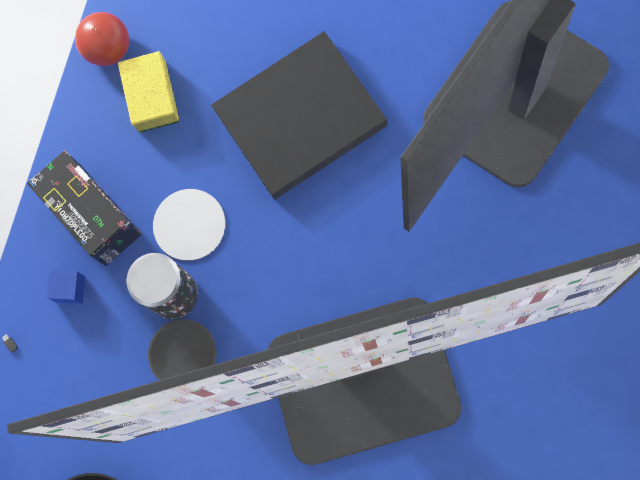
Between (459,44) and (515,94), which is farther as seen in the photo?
(459,44)

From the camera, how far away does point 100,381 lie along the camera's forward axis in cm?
144.7

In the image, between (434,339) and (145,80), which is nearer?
(434,339)

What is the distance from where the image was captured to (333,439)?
1.40m

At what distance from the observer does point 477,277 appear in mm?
1433

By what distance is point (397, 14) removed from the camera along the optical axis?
1515 mm

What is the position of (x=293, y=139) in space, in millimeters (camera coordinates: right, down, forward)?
(-35, -132, 1461)

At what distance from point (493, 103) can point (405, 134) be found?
191mm

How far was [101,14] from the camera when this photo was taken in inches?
58.57

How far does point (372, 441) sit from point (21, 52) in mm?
1368

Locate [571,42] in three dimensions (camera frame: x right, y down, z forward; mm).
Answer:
(333, -262, 1476)

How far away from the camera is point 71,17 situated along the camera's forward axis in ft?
7.80

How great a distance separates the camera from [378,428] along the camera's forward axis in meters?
1.40

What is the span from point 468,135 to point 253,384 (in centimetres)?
40.9

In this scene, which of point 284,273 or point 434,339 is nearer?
point 434,339

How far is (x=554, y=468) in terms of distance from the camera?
1.38 metres

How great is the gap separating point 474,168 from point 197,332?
0.42 metres
